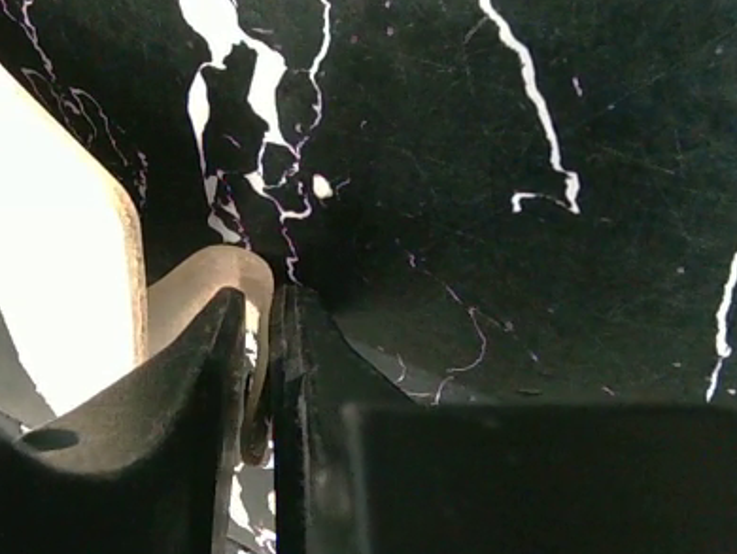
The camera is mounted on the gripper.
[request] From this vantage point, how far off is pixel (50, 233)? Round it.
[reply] 15cm
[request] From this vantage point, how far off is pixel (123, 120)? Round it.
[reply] 14cm
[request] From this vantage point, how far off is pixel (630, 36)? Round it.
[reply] 9cm
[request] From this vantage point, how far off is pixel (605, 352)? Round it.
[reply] 13cm
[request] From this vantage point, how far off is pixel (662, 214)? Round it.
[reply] 11cm
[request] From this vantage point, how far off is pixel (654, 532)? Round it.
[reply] 3cm
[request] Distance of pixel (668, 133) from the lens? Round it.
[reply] 10cm
